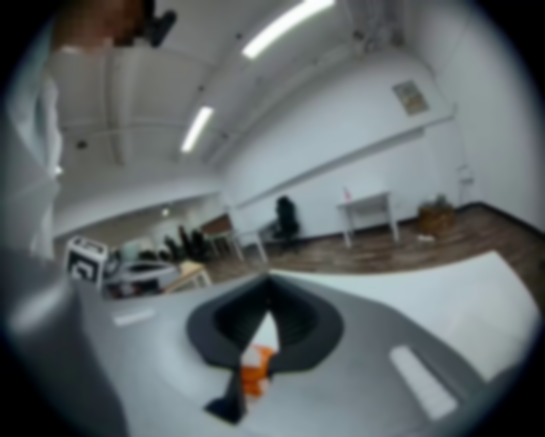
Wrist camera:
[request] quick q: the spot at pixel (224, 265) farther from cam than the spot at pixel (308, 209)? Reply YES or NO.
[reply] YES.
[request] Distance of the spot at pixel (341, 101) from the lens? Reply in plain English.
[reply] 1.46 m, roughly.
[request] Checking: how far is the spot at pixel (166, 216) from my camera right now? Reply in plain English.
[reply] The camera is 4.70 m from the spot at pixel (166, 216).
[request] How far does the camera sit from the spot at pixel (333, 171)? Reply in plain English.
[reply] Roughly 1.99 m.
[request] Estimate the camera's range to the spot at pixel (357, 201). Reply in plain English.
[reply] Maybe 1.48 m.
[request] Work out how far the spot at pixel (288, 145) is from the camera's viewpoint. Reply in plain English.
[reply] Close to 2.25 m.
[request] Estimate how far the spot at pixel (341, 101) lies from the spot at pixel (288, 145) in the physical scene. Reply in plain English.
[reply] approx 1.19 m
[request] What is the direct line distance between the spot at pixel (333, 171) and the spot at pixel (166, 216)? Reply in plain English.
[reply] The distance is about 6.36 m.
